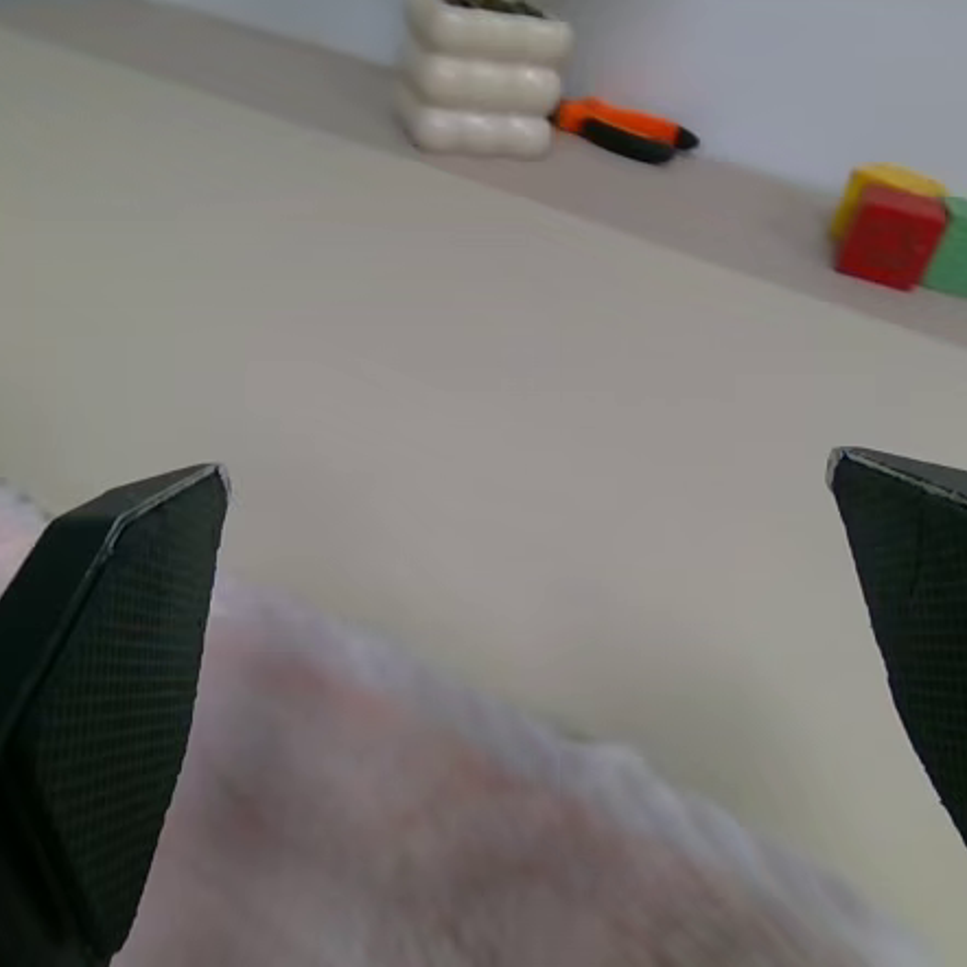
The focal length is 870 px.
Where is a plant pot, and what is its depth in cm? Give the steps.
Location: (482, 82)
Endpoints: (401, 64), (559, 96)
Apparent size = √((559 − 401)² + (96 − 64)²) = 161 px
Physical size ≈ 9.9 cm
Distance from the camera = focal length × physical size ÷ apparent size = 870 × 9.9 ÷ 161 = 53.5 cm
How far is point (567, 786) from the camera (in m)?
0.161
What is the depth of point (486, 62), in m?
0.498
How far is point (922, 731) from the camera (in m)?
0.083
